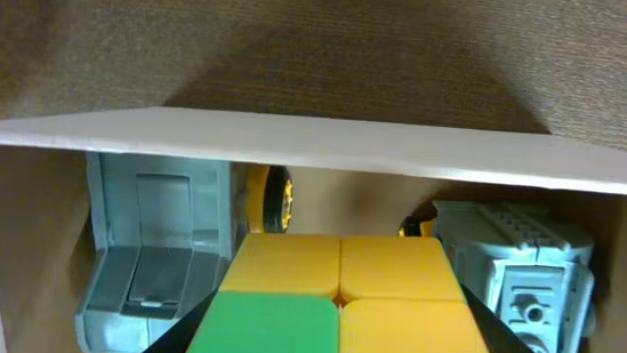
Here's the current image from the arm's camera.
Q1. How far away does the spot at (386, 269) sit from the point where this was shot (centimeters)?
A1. 8.6 cm

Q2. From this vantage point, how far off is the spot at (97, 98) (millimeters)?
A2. 183 mm

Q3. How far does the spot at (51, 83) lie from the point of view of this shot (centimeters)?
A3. 18.3 cm

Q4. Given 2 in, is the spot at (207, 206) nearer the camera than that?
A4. no

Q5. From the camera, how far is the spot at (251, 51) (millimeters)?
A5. 171 mm

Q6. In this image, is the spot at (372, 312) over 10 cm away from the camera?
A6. no

